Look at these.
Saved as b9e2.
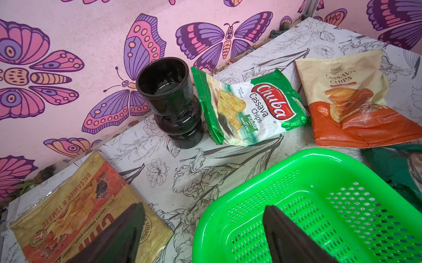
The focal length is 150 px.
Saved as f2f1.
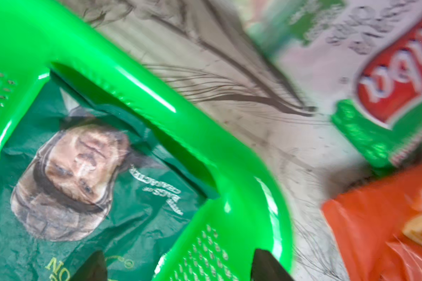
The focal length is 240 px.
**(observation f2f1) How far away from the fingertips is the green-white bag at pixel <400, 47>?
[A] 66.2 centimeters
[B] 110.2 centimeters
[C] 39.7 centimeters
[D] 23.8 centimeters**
[D]

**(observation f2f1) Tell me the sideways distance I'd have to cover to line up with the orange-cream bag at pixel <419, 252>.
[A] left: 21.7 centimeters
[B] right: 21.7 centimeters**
[B]

